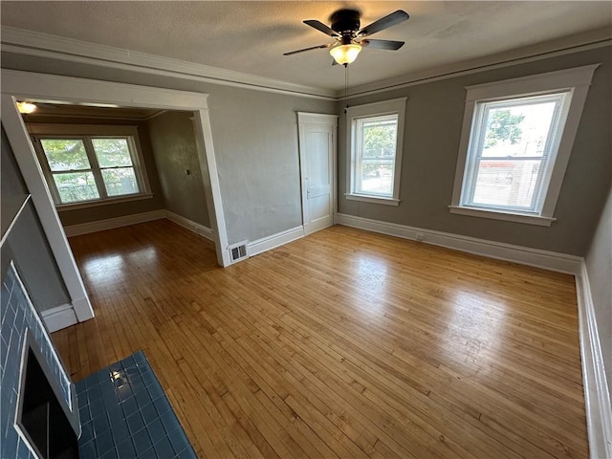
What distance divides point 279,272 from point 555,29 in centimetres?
381

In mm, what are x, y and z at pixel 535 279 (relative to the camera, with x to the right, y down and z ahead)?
(2730, 596, 2900)

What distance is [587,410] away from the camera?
149 cm

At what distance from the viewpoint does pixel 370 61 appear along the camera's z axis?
2.99 metres

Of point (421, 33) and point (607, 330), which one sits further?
point (421, 33)

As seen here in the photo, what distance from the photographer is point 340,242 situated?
4340mm

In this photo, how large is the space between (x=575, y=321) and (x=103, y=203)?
785 centimetres

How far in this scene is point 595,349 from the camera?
5.75 ft

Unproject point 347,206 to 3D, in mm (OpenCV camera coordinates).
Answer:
(870, -490, 5109)

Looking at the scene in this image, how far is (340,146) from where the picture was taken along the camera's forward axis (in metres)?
4.86

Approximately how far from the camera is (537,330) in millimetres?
2150

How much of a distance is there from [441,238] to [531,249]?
1072 millimetres

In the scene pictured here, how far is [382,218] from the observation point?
15.1ft

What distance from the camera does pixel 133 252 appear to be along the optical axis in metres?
4.27

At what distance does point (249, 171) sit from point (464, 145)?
308 centimetres

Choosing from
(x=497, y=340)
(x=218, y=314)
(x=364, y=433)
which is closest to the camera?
(x=364, y=433)

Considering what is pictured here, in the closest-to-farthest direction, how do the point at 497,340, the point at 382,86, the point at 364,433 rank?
1. the point at 364,433
2. the point at 497,340
3. the point at 382,86

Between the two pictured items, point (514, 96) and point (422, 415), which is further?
point (514, 96)

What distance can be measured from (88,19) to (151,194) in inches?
195

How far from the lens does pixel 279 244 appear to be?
432cm

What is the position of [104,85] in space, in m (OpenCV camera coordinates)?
(-1.92, -1.37, 2.33)

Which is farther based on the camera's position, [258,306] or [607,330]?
[258,306]

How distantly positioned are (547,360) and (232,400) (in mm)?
2362
